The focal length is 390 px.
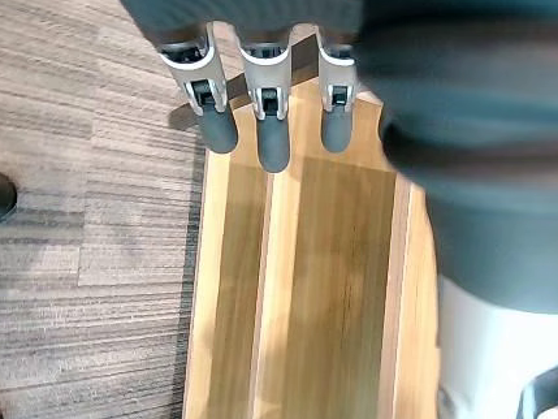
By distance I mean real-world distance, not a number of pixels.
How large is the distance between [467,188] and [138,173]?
0.57 meters

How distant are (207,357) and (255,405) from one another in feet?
0.56

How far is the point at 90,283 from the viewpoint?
547 millimetres

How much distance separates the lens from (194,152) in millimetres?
612

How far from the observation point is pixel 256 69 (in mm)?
129

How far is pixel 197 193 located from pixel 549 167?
59.2 cm

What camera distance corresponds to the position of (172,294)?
23.75 inches

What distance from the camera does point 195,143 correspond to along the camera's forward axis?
24.12 inches

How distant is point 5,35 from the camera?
1.639 feet

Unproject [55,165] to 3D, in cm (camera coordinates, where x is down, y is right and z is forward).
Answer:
(-5.6, -28.7, 52.3)

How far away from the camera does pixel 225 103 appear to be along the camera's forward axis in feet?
0.49

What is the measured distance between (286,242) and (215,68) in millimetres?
258

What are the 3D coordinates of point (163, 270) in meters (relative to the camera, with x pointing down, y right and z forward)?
(0.090, -0.172, 0.595)

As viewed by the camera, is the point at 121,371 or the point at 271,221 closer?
the point at 271,221

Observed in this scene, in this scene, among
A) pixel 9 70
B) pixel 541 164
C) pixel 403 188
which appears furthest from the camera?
pixel 9 70

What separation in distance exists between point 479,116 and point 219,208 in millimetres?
479

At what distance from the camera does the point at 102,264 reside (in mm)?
554

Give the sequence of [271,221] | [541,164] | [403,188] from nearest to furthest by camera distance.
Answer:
[541,164]
[403,188]
[271,221]

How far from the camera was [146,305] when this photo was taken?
1.916 ft

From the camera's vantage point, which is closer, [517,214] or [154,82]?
[517,214]

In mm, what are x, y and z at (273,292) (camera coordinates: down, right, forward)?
(78, -4, 370)

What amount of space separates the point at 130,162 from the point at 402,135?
0.56 meters
